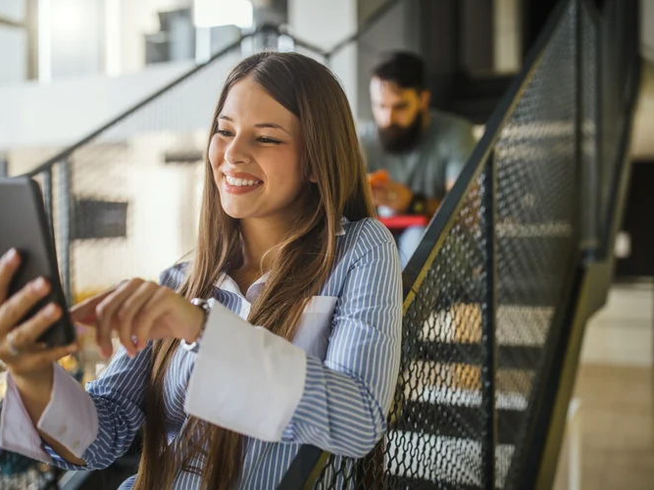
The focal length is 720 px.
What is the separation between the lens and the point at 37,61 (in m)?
8.45

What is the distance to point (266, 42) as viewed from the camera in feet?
12.3

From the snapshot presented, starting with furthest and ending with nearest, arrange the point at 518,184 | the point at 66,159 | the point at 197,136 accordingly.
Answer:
1. the point at 197,136
2. the point at 66,159
3. the point at 518,184

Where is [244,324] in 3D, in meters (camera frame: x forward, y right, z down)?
(0.85, -0.10, 0.09)

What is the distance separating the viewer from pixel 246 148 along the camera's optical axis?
111 cm

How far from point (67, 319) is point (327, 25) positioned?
5229 mm

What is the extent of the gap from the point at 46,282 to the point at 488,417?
1258mm

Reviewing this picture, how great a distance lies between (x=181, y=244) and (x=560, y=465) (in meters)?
3.05

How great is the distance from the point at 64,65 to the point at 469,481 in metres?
7.02

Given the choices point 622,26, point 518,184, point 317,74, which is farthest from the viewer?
point 622,26

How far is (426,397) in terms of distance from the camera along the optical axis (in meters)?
1.51

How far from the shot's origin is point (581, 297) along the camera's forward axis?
9.14 ft

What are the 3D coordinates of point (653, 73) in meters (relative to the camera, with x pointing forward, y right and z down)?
(5.22, 2.37, -1.25)

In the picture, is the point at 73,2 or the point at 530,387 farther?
the point at 73,2

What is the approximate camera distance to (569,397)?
8.35 feet

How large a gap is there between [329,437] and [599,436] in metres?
6.05

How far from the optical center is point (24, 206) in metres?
0.77

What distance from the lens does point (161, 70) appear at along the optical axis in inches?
230

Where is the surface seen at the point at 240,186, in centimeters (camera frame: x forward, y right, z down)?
(113, -13, -9)

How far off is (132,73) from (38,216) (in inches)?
220

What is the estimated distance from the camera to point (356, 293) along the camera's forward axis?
1018 millimetres

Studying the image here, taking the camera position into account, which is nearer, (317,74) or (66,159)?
(317,74)

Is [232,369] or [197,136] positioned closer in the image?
[232,369]
